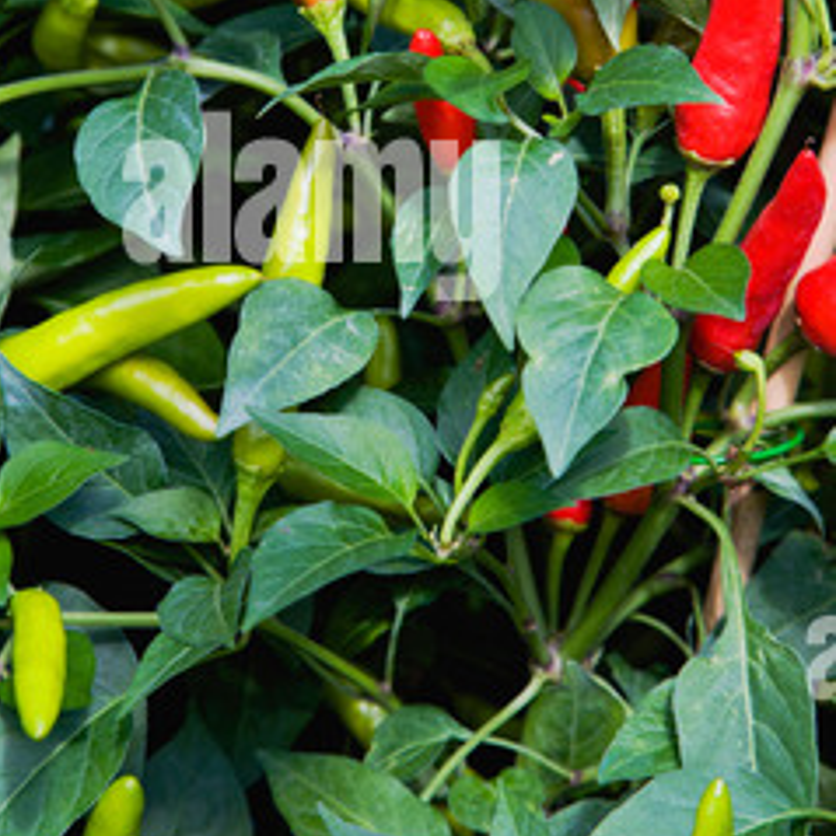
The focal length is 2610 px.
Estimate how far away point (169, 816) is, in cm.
46.5
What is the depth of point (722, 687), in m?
0.42
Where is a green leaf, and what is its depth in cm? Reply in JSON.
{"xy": [512, 218], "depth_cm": 40.9}
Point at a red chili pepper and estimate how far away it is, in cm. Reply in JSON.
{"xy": [739, 26], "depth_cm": 42.5}
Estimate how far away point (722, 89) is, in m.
0.43
